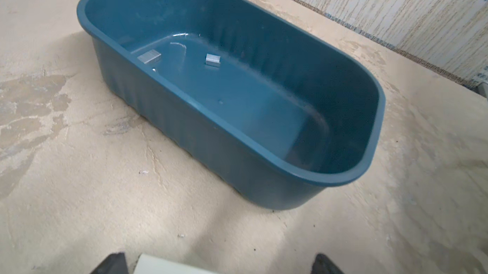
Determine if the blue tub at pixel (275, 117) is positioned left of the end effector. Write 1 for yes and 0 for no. 0
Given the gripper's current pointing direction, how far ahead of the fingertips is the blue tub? ~166 millimeters
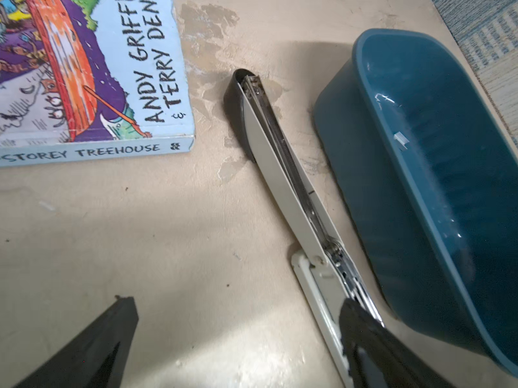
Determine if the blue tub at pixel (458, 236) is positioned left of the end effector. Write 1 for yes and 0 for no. 0
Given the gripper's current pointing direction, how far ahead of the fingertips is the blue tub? ~124 millimeters
